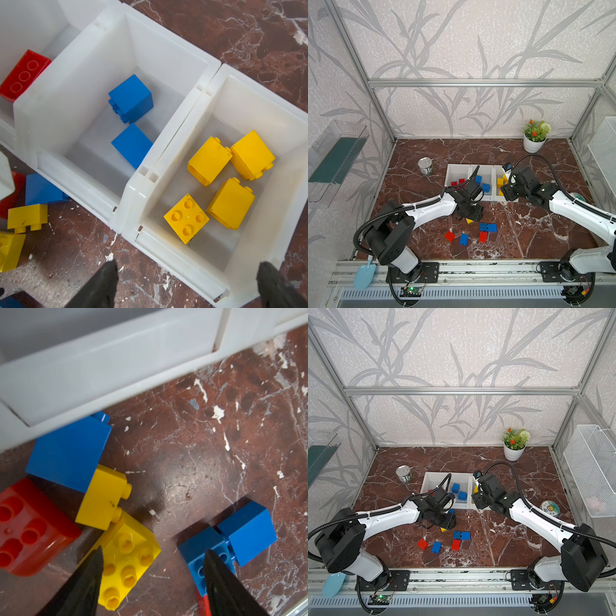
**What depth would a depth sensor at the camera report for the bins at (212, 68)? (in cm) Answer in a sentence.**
From the lens, the bins at (212, 68) is about 18.9 cm away.

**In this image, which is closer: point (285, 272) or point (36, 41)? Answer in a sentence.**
Of the two, point (285, 272) and point (36, 41), the one nearest the camera is point (285, 272).

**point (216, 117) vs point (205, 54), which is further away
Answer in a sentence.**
In this photo, of point (216, 117) and point (205, 54), the more distant one is point (216, 117).

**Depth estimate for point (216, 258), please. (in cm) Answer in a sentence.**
The z-distance from the camera to point (216, 258) is 21.3 cm.

